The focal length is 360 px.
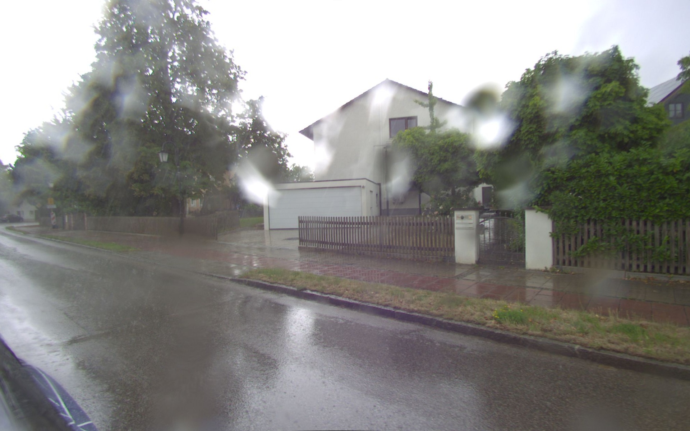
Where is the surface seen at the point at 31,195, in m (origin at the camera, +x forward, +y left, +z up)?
(39.13, 33.60, 1.94)

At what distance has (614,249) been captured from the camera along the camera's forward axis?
22.4ft

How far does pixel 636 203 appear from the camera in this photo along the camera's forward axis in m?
6.57

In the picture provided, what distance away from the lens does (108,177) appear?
937 inches

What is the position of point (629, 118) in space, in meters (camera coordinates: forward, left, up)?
(6.89, -5.58, 1.79)

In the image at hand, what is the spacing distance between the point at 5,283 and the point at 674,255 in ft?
45.3

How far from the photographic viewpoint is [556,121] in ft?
23.6

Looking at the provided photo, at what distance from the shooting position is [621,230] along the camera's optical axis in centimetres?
680

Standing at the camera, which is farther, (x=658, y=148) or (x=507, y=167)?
(x=507, y=167)

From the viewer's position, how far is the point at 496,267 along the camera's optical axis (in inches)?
320

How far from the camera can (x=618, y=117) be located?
691 cm

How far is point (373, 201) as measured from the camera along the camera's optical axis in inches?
868

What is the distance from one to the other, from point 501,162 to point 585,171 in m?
1.87

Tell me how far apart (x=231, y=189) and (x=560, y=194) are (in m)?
42.3

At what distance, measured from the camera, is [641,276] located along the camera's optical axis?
659 centimetres

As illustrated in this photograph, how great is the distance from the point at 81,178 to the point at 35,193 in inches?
602

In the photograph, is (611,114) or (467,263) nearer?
(611,114)

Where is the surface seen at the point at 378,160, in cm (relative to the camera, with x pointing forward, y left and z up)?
(2514, -277, 371)

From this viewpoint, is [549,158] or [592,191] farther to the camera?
[549,158]

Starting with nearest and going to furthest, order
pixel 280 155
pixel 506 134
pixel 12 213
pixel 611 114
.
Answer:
pixel 611 114 < pixel 506 134 < pixel 280 155 < pixel 12 213

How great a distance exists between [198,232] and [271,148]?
28.2 feet

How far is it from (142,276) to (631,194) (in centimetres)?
1085

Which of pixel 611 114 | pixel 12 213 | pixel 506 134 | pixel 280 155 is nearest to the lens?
pixel 611 114
